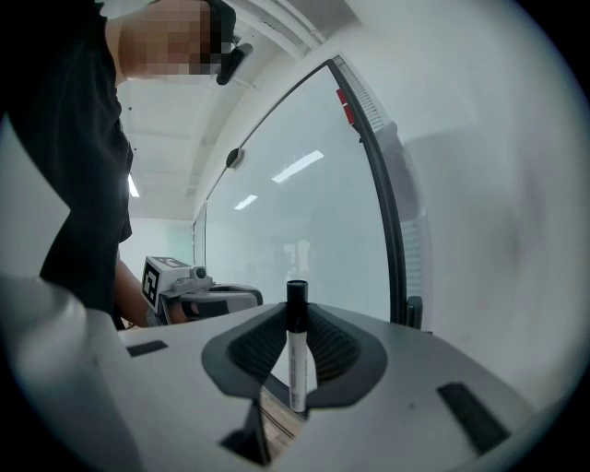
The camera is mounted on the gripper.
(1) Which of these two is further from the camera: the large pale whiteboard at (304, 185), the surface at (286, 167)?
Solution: The surface at (286, 167)
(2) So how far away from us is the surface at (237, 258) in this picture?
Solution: ~20.3 in
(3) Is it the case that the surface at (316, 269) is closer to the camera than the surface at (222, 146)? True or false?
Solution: True
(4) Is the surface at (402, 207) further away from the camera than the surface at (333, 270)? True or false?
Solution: False
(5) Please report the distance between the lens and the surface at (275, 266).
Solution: ~13.5 in
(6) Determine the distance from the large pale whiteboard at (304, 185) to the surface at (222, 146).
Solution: ~97.4 in
